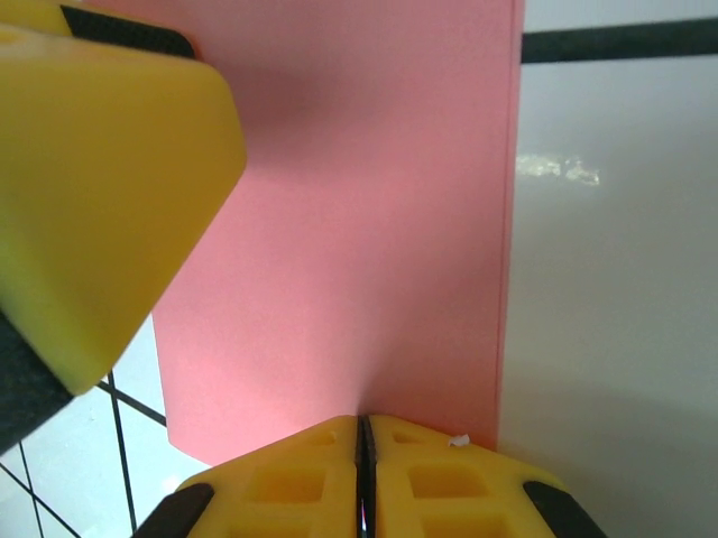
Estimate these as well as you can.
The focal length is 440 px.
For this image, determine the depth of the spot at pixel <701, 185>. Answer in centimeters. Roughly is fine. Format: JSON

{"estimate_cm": 5}

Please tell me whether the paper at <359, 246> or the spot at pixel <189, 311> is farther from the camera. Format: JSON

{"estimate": "spot at pixel <189, 311>"}

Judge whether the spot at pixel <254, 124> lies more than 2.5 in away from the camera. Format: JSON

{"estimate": true}

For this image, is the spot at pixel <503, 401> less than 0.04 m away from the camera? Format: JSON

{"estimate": false}

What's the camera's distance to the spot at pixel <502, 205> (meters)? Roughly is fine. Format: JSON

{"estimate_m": 0.07}

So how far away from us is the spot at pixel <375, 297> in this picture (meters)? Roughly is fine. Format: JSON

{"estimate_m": 0.08}

